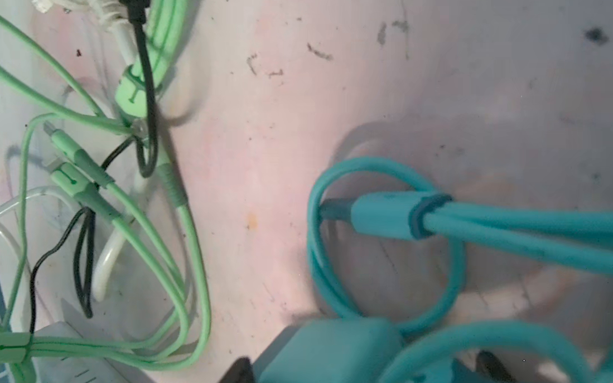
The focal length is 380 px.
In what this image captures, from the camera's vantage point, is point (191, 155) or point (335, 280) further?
point (191, 155)

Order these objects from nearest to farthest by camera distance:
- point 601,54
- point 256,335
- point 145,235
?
point 601,54, point 256,335, point 145,235

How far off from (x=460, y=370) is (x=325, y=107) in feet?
0.238

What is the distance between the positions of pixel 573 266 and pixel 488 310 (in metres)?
0.027

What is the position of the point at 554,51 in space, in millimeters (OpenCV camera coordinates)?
(49, -26, 67)

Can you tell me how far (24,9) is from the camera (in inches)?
11.18

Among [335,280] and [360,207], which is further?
[335,280]

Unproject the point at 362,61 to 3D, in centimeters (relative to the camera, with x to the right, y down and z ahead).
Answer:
(1.6, -3.3, 9.9)

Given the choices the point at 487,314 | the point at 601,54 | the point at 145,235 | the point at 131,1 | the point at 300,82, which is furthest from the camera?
the point at 145,235

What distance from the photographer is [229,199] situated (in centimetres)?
15.7

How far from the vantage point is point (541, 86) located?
0.230 feet

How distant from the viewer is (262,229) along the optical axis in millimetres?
146

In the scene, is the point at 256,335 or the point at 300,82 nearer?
the point at 300,82

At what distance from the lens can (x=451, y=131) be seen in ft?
0.281

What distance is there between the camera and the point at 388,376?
0.266 ft

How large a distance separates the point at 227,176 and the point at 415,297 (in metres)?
0.086

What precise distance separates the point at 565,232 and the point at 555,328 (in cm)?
2.3

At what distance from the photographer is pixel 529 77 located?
71 millimetres

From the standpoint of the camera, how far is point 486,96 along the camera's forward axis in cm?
7.8

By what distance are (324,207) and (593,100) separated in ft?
0.244

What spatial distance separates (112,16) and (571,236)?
0.186 metres

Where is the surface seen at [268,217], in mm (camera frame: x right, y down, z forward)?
(-13, 8, 142)

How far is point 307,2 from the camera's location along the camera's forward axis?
10.8 centimetres
